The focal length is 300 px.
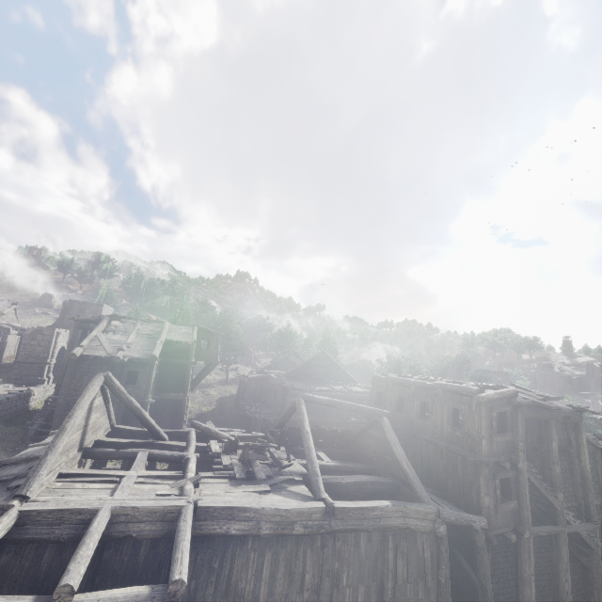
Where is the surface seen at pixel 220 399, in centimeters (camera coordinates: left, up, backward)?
(992, -1212, -3712)

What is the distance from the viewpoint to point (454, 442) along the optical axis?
48.5ft

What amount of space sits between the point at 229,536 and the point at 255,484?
2.36 meters

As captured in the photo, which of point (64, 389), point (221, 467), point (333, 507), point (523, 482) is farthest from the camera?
point (64, 389)

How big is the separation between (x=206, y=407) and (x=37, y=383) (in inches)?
692

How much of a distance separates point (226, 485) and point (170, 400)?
55.3 feet

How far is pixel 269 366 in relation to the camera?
3822 centimetres

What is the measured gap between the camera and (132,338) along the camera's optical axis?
909 inches

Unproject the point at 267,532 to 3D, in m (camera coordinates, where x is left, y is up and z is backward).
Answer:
(1.08, -7.49, -9.73)

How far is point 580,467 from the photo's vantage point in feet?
50.3

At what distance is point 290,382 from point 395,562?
728 inches

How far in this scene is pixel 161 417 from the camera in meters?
25.4

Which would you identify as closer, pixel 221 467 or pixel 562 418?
pixel 221 467

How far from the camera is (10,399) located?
77.8 ft

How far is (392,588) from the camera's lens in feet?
34.6

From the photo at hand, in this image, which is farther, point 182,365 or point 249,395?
point 249,395

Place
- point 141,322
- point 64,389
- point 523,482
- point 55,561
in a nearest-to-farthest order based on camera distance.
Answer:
point 55,561 < point 523,482 < point 64,389 < point 141,322

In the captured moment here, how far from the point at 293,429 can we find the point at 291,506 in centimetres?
756

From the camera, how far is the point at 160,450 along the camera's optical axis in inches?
581

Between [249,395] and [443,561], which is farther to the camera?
[249,395]

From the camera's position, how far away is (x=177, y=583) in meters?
6.94

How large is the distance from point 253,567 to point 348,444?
10452 mm

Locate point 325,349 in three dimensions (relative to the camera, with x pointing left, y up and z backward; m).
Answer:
(-4.15, -8.06, -50.09)
